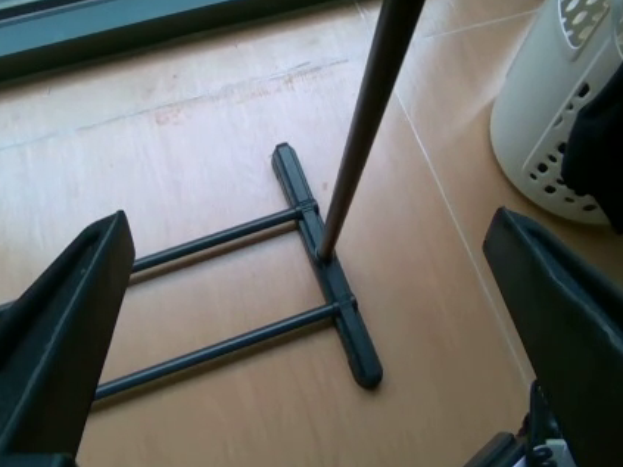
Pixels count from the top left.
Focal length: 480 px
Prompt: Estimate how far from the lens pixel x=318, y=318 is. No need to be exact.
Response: Pixel x=318, y=318 sits 69 cm from the camera.

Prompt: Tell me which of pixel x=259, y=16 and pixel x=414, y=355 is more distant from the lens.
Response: In terms of distance to the camera, between pixel x=259, y=16 and pixel x=414, y=355 the larger belongs to pixel x=259, y=16.

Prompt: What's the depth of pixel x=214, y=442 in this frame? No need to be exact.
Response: Relative to the camera, pixel x=214, y=442 sits at a depth of 65 cm.

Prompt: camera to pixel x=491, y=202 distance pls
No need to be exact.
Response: Measured from the camera, pixel x=491, y=202 is 80 cm away.

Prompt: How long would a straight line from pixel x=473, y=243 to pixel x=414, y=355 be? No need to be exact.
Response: Measured point to point, pixel x=473, y=243 and pixel x=414, y=355 are 20 cm apart.

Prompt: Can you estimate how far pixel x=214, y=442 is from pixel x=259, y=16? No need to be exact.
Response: A straight line from pixel x=259, y=16 to pixel x=214, y=442 would be 73 cm long.

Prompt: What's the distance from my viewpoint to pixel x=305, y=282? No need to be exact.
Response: The camera's distance to pixel x=305, y=282 comes out to 73 cm.

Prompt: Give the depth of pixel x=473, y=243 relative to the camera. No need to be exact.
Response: The range from the camera to pixel x=473, y=243 is 77 cm.

